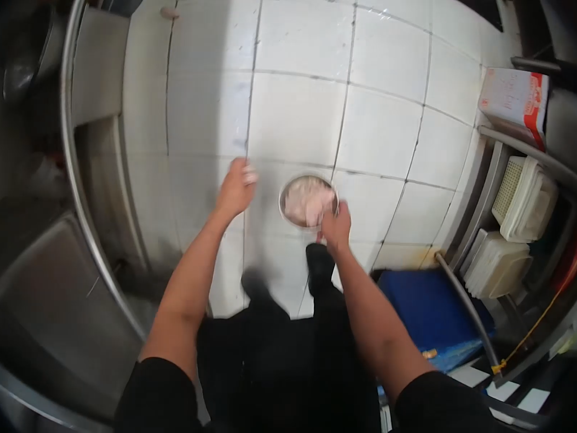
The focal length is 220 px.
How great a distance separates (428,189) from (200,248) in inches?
34.29

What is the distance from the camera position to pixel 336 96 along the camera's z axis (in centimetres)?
61.6

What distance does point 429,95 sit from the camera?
59.8 centimetres

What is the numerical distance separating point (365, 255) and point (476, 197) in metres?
0.606

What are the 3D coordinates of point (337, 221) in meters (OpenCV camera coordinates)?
(0.117, 0.012, 0.521)

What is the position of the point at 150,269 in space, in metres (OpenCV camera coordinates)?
(-0.713, 0.280, 0.968)

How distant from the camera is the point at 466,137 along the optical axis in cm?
66.0

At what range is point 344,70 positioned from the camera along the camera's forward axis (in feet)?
1.870

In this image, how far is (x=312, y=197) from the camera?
1.841ft

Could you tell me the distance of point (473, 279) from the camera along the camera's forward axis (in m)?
0.683

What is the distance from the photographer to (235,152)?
715 millimetres

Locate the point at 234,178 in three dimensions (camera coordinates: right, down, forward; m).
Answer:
(-0.123, -0.086, 0.492)

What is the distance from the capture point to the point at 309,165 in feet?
2.436

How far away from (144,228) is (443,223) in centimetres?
141.1

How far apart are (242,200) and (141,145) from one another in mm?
550

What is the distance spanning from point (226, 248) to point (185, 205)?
0.871ft

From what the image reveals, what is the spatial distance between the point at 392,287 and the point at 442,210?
421mm

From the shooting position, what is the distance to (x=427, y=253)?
3.157 ft
